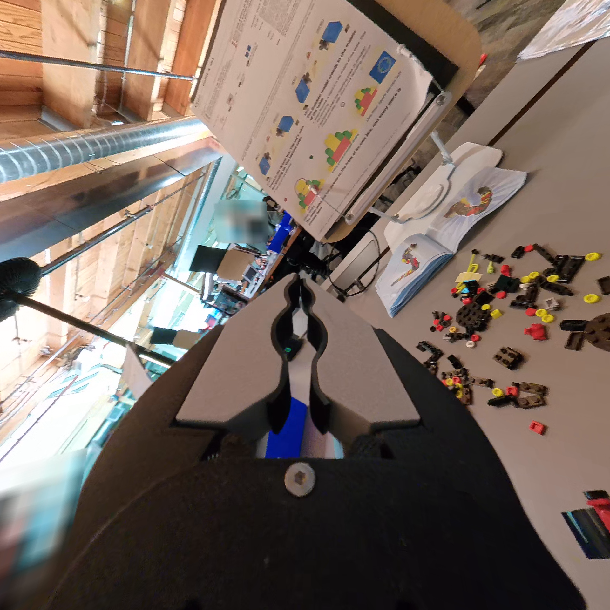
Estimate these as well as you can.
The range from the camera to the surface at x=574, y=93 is 34.0 centimeters.
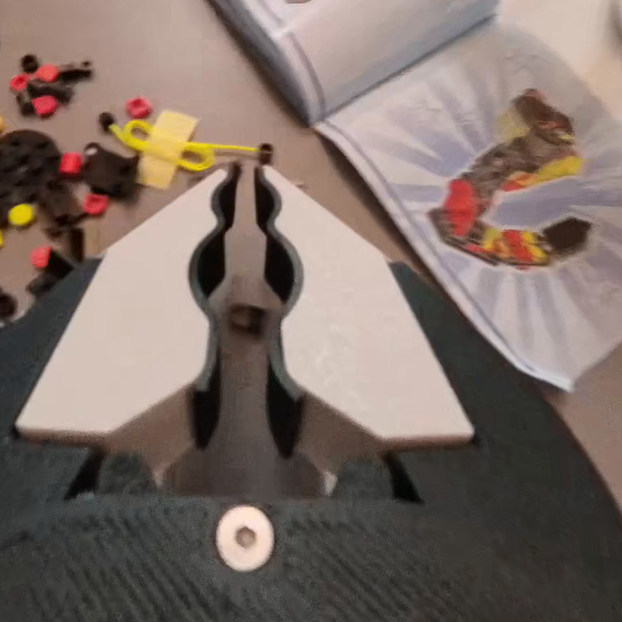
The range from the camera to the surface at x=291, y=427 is 8.0 centimeters.
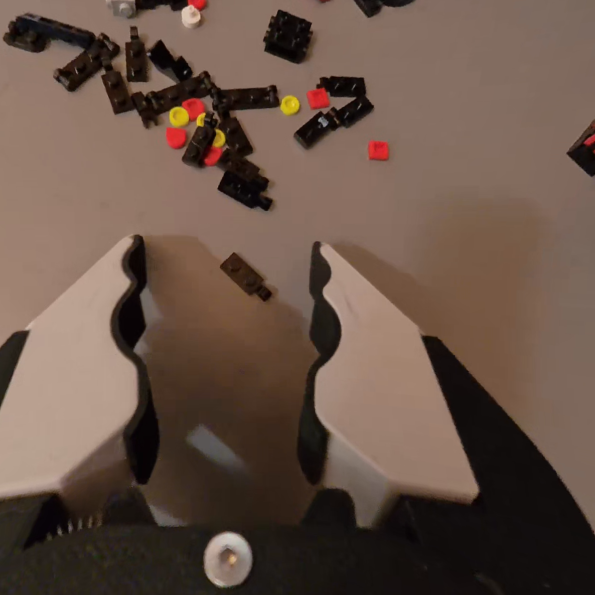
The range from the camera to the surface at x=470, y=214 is 19.1 centimeters.
